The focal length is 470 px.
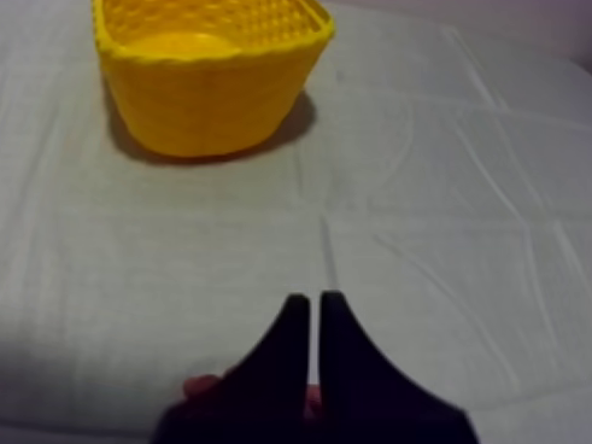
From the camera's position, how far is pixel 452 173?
0.41 metres

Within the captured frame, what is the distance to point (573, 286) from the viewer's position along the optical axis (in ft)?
1.16

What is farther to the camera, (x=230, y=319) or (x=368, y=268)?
(x=368, y=268)

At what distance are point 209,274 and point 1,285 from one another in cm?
14.3

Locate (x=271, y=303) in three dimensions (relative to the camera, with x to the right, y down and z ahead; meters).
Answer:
(-0.016, 0.052, 0.295)

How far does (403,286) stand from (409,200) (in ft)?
0.28

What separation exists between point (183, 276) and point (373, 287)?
127 millimetres

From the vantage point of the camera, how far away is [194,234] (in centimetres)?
31.7

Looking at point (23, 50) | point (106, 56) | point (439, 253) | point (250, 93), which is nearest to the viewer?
point (106, 56)

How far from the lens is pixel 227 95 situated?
1.010 ft

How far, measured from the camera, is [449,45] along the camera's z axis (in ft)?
1.89

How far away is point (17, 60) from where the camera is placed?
0.40 metres

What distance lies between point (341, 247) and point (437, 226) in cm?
8.7

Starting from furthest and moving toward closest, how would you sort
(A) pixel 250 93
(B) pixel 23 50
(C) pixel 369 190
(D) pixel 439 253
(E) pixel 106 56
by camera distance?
(B) pixel 23 50 → (C) pixel 369 190 → (D) pixel 439 253 → (A) pixel 250 93 → (E) pixel 106 56

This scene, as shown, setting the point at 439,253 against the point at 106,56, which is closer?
the point at 106,56

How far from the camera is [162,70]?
27.4 cm

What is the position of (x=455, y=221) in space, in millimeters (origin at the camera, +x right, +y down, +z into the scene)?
(131, -1, 372)

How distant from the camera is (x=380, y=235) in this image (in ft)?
1.14

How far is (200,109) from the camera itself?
1.018ft

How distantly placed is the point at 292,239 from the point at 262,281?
0.04 meters

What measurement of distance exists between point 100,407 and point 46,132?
235 millimetres

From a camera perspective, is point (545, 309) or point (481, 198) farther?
point (481, 198)

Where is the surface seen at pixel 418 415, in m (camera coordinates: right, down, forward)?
(0.020, 0.032, 0.070)
